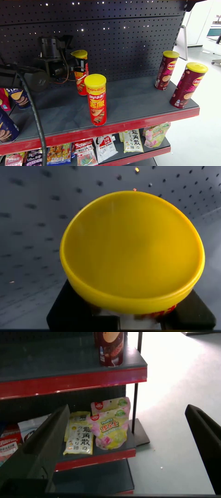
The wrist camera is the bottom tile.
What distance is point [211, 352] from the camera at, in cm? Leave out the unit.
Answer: 272.3
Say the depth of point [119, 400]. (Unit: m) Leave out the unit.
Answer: 0.657
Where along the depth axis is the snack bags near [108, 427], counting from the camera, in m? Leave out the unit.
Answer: 0.644
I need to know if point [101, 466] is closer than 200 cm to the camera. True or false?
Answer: True
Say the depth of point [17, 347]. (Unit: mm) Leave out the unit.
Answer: 541
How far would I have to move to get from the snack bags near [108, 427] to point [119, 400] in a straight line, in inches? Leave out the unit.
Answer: 4.8
